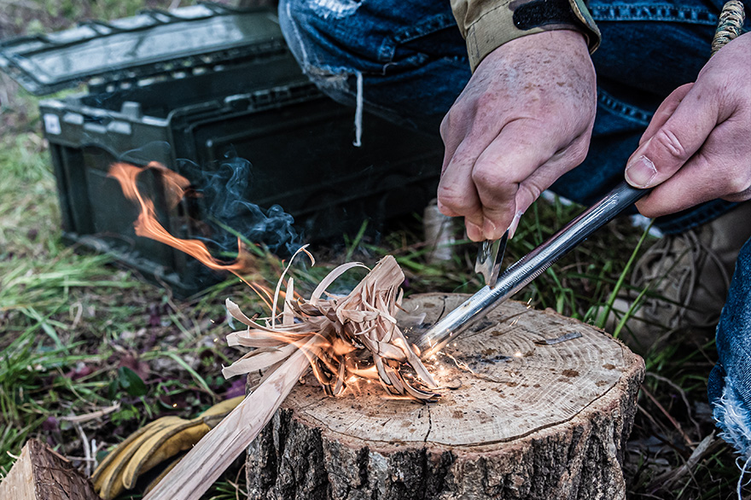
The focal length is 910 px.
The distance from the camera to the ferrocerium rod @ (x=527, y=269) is 0.387 metres.
